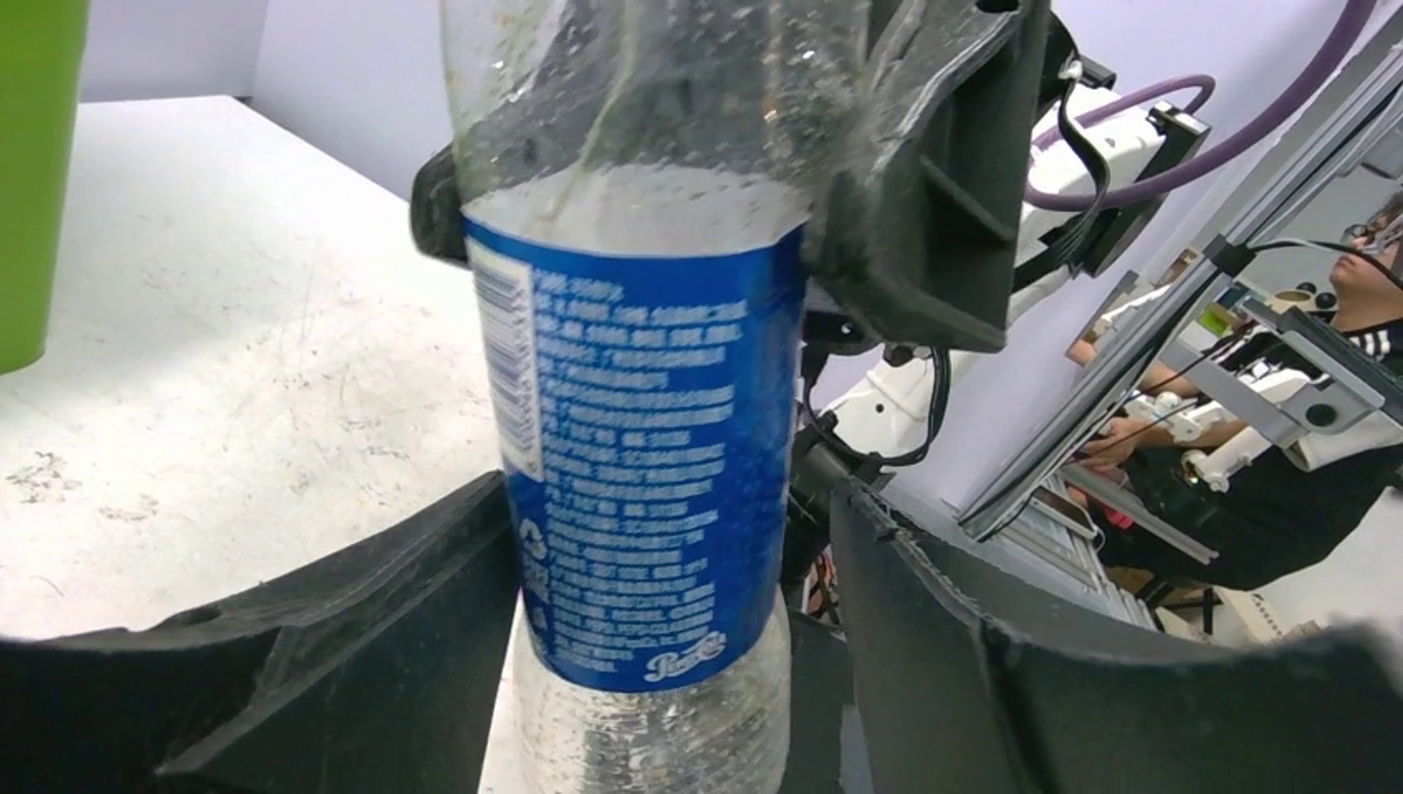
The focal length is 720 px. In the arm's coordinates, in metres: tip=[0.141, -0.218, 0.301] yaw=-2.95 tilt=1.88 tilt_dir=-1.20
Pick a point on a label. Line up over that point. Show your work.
Label: at (641, 343)
Where the gripper would land: (672, 487)
Error right in the picture ~ -0.026 m
Error up in the picture ~ -0.033 m, after correcting for the viewing angle (in raw pixels, the point is above the landing spot)
Picture right, in the arm's axes = (cos(yaw), sin(yaw)) = (cos(-2.95), sin(-2.95)) = (-0.982, -0.190)
Picture up, in the arm's axes = (-sin(yaw), cos(yaw)) = (0.190, -0.982)
Move = error right * picture right + error up * picture up = -0.026 * (-0.982, -0.190) + (-0.033) * (0.190, -0.982) = (0.019, 0.037) m
Target = tip + move = (0.141, -0.218) + (0.019, 0.037) = (0.160, -0.181) m
Length of the move = sqrt(0.019**2 + 0.037**2) = 0.042 m
Lined up before the move (within 0.02 m)? 0.042 >= 0.02, so no
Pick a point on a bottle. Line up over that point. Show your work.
Bottle: at (651, 111)
Where the gripper would land: (672, 487)
Error right in the picture ~ -0.038 m
Error up in the picture ~ -0.025 m, after correcting for the viewing angle (in raw pixels, the point is above the landing spot)
Picture right, in the arm's axes = (cos(yaw), sin(yaw)) = (cos(-2.95), sin(-2.95)) = (-0.982, -0.190)
Picture up, in the arm's axes = (-sin(yaw), cos(yaw)) = (0.190, -0.982)
Move = error right * picture right + error up * picture up = -0.038 * (-0.982, -0.190) + (-0.025) * (0.190, -0.982) = (0.033, 0.032) m
Target = tip + move = (0.141, -0.218) + (0.033, 0.032) = (0.174, -0.186) m
Length of the move = sqrt(0.033**2 + 0.032**2) = 0.046 m
Lined up before the move (within 0.02 m)? 0.046 >= 0.02, so no
